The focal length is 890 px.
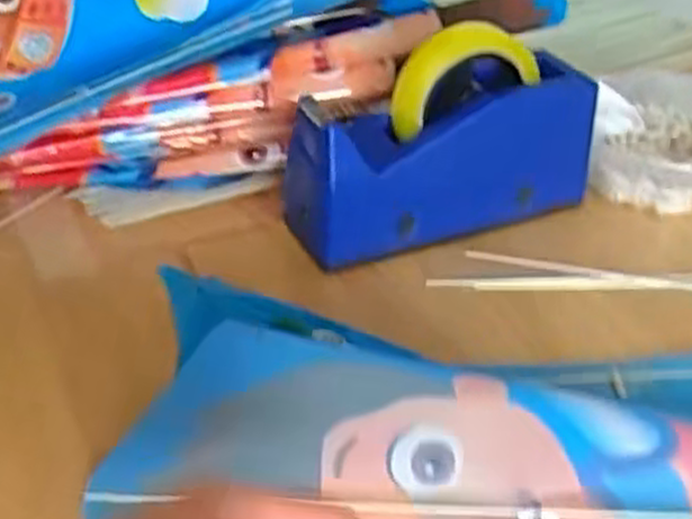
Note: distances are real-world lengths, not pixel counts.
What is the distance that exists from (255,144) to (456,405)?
0.29m

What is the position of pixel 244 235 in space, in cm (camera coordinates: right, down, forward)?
(-6.8, -1.6, 60.8)

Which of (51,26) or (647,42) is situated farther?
(647,42)

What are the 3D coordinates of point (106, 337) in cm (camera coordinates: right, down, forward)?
(-14.4, 4.7, 54.9)

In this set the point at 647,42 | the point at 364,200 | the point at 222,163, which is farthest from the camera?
the point at 647,42

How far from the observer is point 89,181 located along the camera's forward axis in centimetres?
64.4

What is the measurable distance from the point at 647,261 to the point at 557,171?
0.322ft

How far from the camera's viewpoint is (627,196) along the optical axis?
2.000 feet

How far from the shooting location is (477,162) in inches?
21.82

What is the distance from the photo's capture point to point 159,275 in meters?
0.56

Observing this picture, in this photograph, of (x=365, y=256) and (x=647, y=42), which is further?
(x=647, y=42)

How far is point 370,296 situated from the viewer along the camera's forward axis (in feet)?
1.81

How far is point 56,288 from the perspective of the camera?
0.57 metres

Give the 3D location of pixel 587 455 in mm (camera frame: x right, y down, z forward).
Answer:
(112, 90, 404)

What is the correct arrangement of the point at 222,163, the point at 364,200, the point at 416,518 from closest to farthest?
the point at 416,518, the point at 364,200, the point at 222,163

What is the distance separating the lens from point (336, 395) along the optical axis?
1.389ft

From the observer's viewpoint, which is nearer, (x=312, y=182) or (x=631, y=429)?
(x=631, y=429)

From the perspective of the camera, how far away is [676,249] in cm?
60.7

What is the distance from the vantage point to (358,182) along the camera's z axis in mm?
537

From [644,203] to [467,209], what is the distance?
0.437 ft

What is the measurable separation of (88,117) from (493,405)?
1.133ft

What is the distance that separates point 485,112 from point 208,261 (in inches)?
8.11

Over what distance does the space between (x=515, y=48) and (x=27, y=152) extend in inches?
12.83
